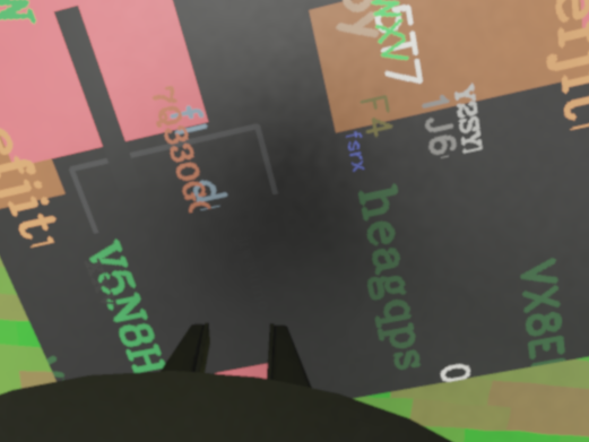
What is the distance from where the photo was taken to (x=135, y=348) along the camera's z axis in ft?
0.599

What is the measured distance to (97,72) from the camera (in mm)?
153

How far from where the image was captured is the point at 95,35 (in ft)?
0.492

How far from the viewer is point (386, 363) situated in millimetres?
181

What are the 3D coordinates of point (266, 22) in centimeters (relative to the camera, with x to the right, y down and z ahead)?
(-0.7, -4.7, 14.7)

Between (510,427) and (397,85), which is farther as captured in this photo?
(510,427)

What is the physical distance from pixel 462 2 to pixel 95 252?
0.115 meters

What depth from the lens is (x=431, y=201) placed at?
0.163 metres

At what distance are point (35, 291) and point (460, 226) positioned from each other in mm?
120

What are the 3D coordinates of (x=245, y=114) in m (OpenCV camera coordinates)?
(-0.012, -0.027, 0.156)

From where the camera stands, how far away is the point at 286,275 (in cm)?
17.2

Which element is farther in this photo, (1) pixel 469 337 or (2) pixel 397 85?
(1) pixel 469 337

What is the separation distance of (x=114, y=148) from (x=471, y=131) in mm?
91

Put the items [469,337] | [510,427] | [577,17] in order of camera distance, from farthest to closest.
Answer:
1. [510,427]
2. [469,337]
3. [577,17]

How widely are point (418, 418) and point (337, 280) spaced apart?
0.234ft

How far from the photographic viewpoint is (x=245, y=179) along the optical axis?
0.532 ft

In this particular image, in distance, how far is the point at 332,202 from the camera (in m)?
0.164

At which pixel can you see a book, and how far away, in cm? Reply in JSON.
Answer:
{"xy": [314, 154], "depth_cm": 15.9}
